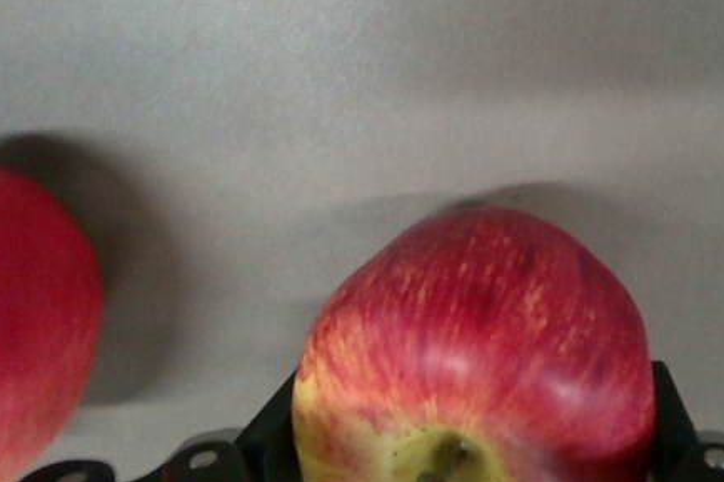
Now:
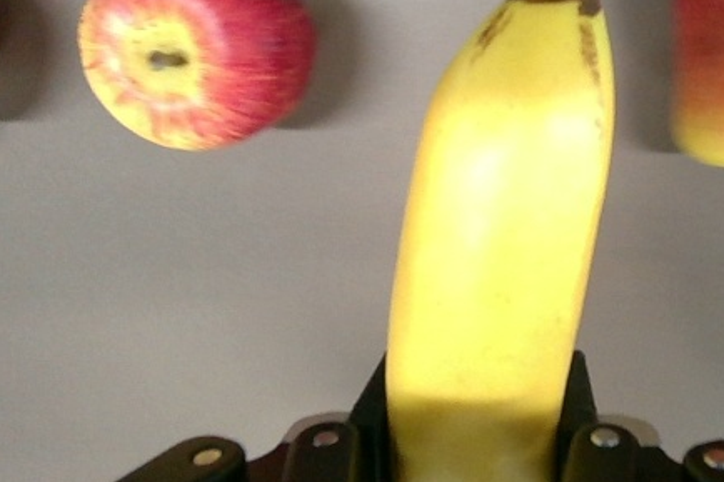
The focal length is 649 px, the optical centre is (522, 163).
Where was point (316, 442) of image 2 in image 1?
on the gripper
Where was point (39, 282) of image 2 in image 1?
out of view
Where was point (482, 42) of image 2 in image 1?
moved
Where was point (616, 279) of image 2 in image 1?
out of view
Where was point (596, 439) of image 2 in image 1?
on the gripper
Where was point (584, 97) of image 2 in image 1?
out of view
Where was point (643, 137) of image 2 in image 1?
out of view
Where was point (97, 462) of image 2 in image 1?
out of view
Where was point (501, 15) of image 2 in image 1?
moved
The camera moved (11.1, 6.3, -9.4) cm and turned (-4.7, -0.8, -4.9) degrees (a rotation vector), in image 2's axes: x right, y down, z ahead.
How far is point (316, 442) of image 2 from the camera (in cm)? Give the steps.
Same point in image 1: it moves with the camera, so can't triangulate
Depth ≈ 11.5 cm
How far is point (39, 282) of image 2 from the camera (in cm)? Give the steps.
Same point in image 1: out of view, so can't triangulate
Depth ≈ 30.6 cm
